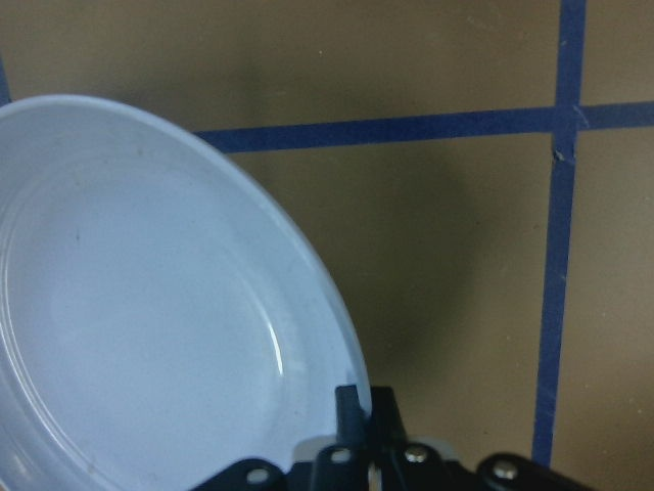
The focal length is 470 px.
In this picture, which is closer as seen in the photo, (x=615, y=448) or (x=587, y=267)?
(x=587, y=267)

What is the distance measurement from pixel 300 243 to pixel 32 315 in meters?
0.124

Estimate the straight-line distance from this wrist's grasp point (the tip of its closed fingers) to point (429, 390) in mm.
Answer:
82

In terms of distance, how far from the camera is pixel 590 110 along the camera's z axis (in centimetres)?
19.2

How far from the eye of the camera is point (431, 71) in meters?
0.191

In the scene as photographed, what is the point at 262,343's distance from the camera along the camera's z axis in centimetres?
18.8

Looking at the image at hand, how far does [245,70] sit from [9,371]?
16.5 cm

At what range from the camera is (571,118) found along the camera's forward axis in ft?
0.635

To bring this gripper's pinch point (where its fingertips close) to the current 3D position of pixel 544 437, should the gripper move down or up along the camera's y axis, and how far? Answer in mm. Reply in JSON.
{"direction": "down", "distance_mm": 38}

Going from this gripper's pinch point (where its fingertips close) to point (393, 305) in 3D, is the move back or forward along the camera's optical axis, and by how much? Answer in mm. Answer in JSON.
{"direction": "forward", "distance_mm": 60}

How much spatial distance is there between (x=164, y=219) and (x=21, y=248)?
63 millimetres

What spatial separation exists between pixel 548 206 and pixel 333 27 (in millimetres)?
118

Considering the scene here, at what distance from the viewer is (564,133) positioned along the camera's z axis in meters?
0.195

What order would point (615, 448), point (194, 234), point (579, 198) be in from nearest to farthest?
point (194, 234) → point (579, 198) → point (615, 448)

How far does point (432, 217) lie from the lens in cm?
20.8

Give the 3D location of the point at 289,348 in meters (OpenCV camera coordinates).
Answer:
(-0.017, 0.041, 0.185)

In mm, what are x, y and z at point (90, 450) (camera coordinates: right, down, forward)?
(-110, 94, 213)

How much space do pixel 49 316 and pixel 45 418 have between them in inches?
1.94

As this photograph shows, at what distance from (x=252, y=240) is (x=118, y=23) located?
0.108 metres

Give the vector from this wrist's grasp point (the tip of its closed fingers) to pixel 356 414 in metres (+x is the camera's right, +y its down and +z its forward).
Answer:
(-0.004, -0.010, -0.022)

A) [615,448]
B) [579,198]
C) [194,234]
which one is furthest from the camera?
[615,448]

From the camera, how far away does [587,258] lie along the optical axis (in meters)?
0.210

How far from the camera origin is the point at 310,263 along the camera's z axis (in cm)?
16.9

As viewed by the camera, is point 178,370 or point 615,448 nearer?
point 178,370

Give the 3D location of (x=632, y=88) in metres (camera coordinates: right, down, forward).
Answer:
(0.120, -0.062, 0.189)

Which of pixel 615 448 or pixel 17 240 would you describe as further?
pixel 615 448

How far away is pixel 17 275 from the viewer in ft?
0.638
